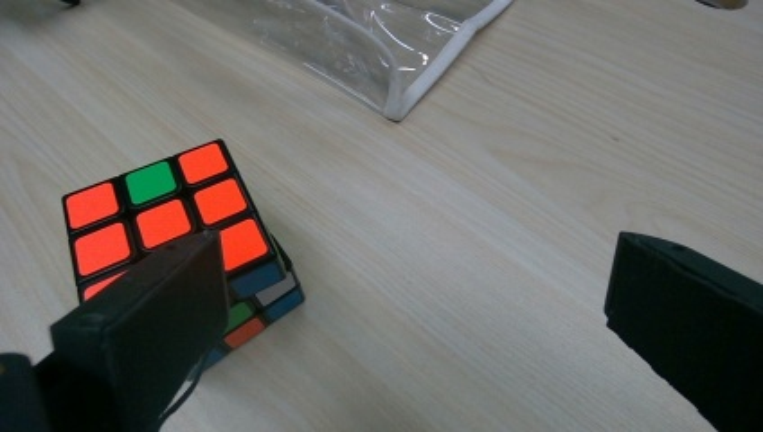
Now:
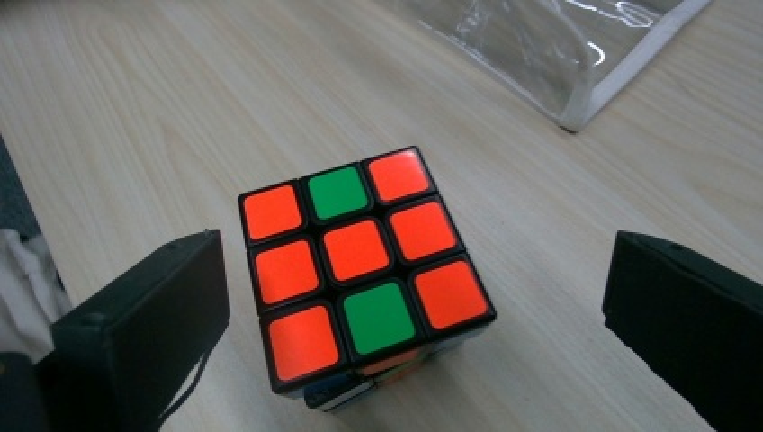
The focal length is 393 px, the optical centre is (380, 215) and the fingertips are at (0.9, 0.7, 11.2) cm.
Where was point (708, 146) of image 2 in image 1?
[502, 120]
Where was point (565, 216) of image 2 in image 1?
[390, 189]
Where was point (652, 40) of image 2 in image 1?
[455, 42]
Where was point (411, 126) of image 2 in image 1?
[259, 133]
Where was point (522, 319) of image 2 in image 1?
[354, 275]
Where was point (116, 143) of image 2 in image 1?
out of view
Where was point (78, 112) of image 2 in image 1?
out of view
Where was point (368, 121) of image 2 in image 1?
[220, 133]
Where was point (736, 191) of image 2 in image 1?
[522, 152]
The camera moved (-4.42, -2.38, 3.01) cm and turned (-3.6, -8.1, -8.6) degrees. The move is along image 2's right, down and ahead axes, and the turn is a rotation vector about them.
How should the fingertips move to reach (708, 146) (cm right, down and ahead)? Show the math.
In image 1: (502, 120)
Lens distortion: small
Without the rotation = (502, 120) rotated by (3.6, 8.1, 8.6) degrees = (585, 112)
Shift in x = 585 - 708 = -123 px
Pixels from centre = 585 - 380 = 205 px
Depth = (focal length * move right - pixels from centre * move ahead) / shift = (393 * (-4.42) - 205 * 3.01) / (-123) = (-1737.06 - 617.05) / (-123) = -2354.11 / (-123) = 19.1 cm
Right of the camera: about 16.1 cm
Down from the camera: about -3.4 cm
From the fingertips = (right, down, depth) - fingertips = (16.1, -3.4, 19.1) - (0.9, 0.7, 11.2) = (15.2, -4.1, 7.9) cm
Between the fingers? no
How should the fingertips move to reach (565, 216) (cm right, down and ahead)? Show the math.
In image 1: (390, 189)
Lens distortion: small
Without the rotation = (390, 189) rotated by (3.6, 8.1, 8.6) degrees = (452, 170)
Shift in x = 452 - 565 = -113 px
Pixels from centre = 452 - 380 = 72 px
Depth = (focal length * move right - pixels from centre * move ahead) / shift = (393 * (-4.42) - 72 * 3.01) / (-113) = (-1737.06 - 216.72) / (-113) = -1953.78 / (-113) = 17.3 cm
Right of the camera = (x - centre x) * depth / focal length = (565 - 380) * 17.3 / 393 = 8.1 cm
Down from the camera = (y - centre y) * depth / focal length = (216 - 215) * 17.3 / 393 = 0.0 cm
From the fingertips = (right, down, depth) - fingertips = (8.1, 0.0, 17.3) - (0.9, 0.7, 11.2) = (7.2, -0.7, 6.1) cm
Between the fingers? no
